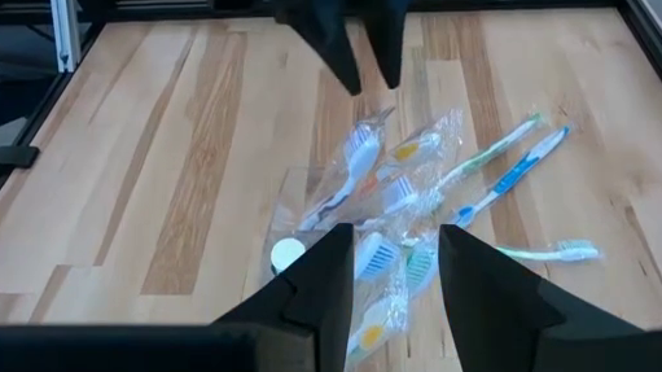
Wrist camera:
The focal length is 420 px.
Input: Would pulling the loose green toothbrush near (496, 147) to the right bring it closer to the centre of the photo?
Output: No
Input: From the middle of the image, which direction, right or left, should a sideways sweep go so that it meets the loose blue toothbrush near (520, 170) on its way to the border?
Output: Right
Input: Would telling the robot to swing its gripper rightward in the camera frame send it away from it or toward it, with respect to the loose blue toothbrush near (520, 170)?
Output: Toward it
